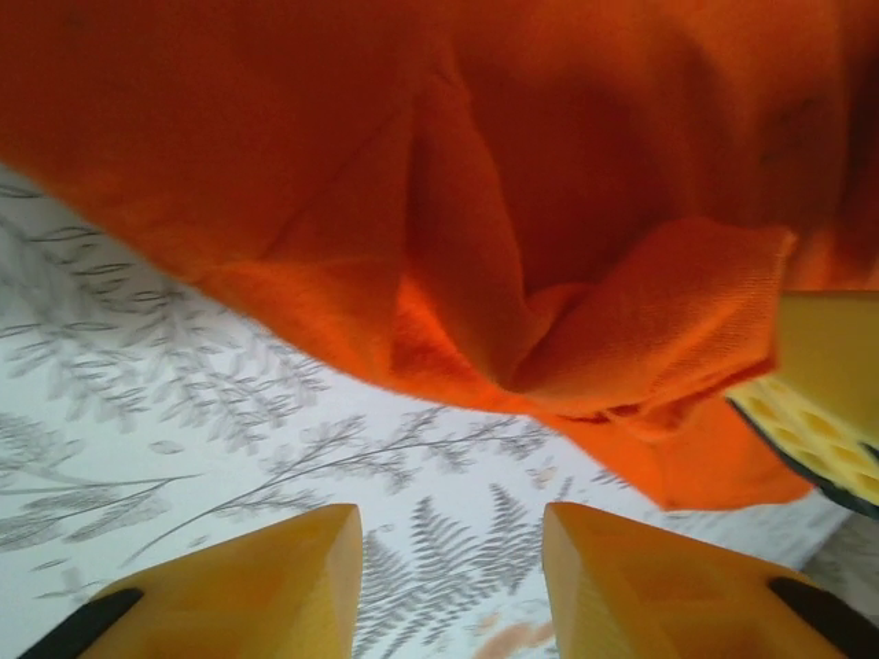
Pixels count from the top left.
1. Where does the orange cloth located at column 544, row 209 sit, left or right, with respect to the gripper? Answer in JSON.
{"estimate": "right"}
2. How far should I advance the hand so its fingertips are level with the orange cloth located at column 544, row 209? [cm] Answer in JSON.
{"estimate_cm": 5.8}
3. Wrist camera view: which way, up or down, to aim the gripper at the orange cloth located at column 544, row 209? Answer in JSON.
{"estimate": "up"}
